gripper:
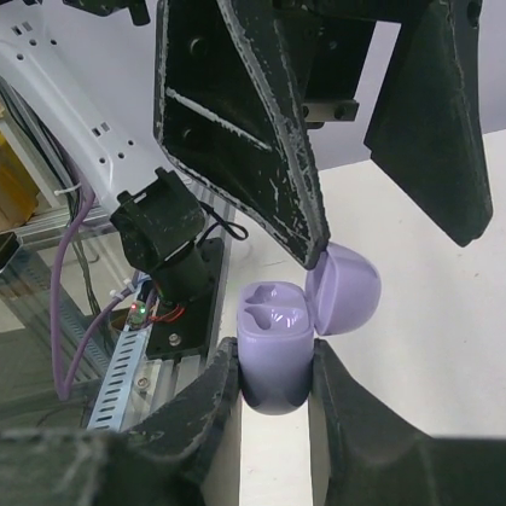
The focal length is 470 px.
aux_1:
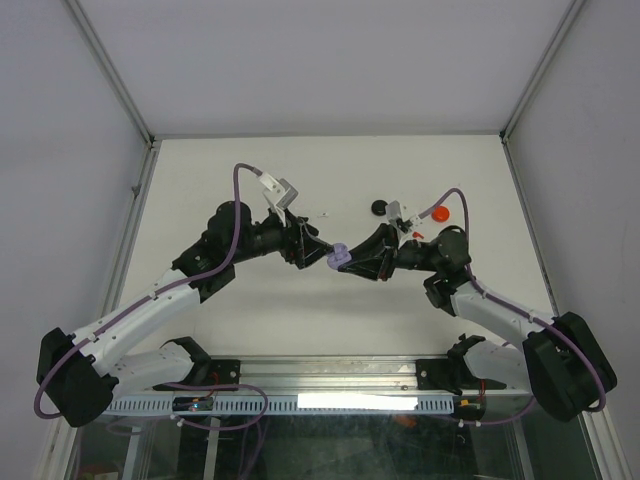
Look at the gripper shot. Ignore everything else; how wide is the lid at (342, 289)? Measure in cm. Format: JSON {"estimate_cm": 2.3}
